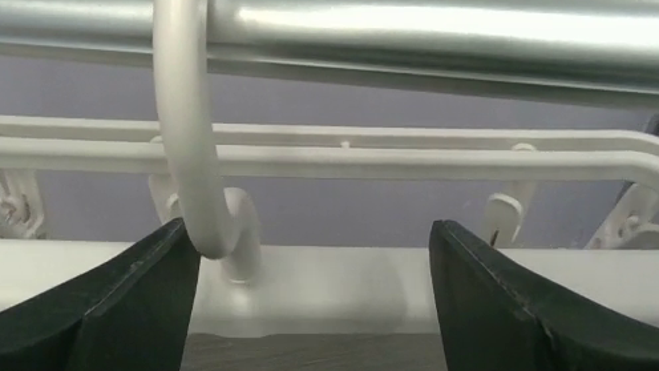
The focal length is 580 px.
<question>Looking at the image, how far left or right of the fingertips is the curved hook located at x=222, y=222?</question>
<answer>left by 1.9 cm</answer>
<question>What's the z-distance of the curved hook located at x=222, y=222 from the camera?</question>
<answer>12.7 cm</answer>
